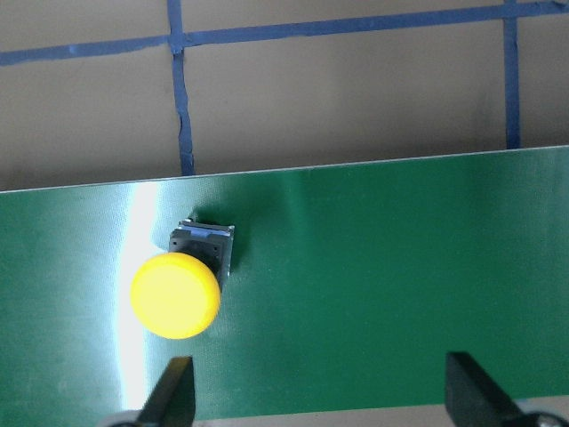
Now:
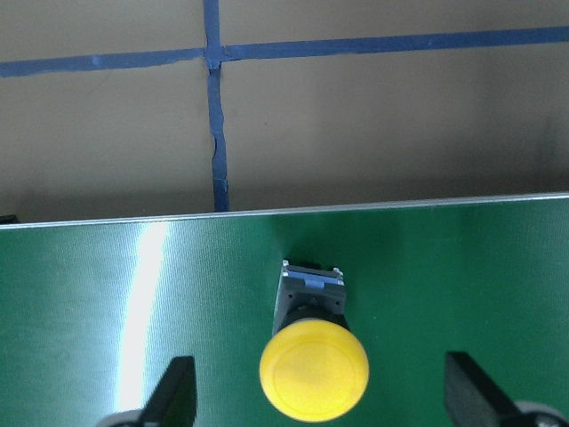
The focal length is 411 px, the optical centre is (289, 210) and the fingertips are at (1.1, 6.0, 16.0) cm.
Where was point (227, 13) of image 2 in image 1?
[187, 3]
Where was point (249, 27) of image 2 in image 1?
[207, 15]
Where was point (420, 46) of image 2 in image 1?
[363, 28]
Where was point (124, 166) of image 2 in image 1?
[100, 144]
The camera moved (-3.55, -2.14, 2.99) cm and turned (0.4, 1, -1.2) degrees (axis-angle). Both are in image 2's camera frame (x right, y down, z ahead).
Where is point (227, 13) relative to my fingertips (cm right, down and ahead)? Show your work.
Same point in image 1: (187, 3)
Lens distortion: small
Without the rotation = (187, 3) rotated by (-0.4, -1, 1.2) degrees = (184, 4)
Shift in x = 184 - 227 = -43 px
Pixels from centre = 184 - 289 = -105 px
Depth = (focal length * move right - pixels from centre * move ahead) / shift = (411 * (-3.55) - (-105) * 2.99) / (-43) = (-1459.05 - (-313.95)) / (-43) = -1145.1 / (-43) = 26.6 cm
Right of the camera = (x - centre x) * depth / focal length = (227 - 289) * 26.6 / 411 = -4.0 cm
Down from the camera = (y - centre y) * depth / focal length = (13 - 210) * 26.6 / 411 = -12.7 cm
From the fingertips = (right, down, depth) - fingertips = (-4.0, -12.7, 26.6) - (1.1, 6.0, 16.0) = (-5.1, -18.7, 10.6) cm
Between the fingers? no
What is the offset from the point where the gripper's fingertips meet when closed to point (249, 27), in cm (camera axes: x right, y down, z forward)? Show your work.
Same point in image 1: (207, 15)
Lens distortion: small
Without the rotation = (207, 15) rotated by (-0.4, -1, 1.2) degrees = (204, 16)
Shift in x = 204 - 249 = -45 px
Pixels from centre = 204 - 289 = -85 px
Depth = (focal length * move right - pixels from centre * move ahead) / shift = (411 * (-3.55) - (-85) * 2.99) / (-45) = (-1459.05 - (-254.15)) / (-45) = -1204.9 / (-45) = 26.8 cm
Right of the camera = (x - centre x) * depth / focal length = (249 - 289) * 26.8 / 411 = -2.6 cm
Down from the camera = (y - centre y) * depth / focal length = (27 - 210) * 26.8 / 411 = -11.9 cm
From the fingertips = (right, down, depth) - fingertips = (-2.6, -11.9, 26.8) - (1.1, 6.0, 16.0) = (-3.7, -17.9, 10.8) cm
Between the fingers? no
